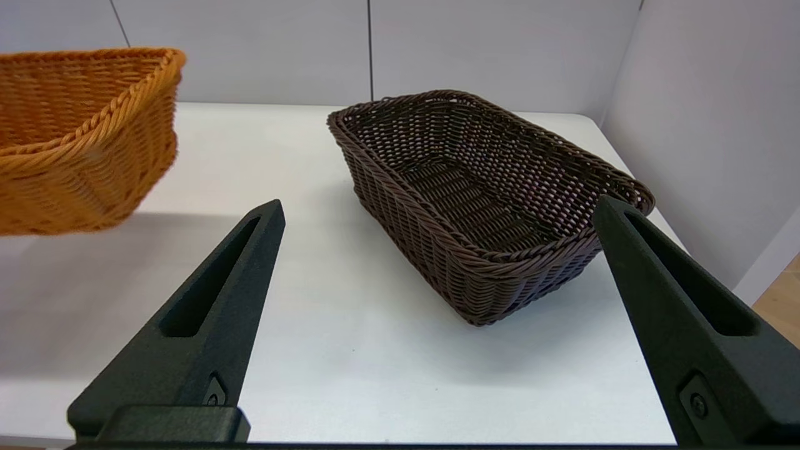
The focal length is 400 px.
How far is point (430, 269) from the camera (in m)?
0.347
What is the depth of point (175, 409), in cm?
6.1
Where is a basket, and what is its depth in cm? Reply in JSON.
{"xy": [479, 188], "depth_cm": 47.0}
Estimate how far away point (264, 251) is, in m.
0.105
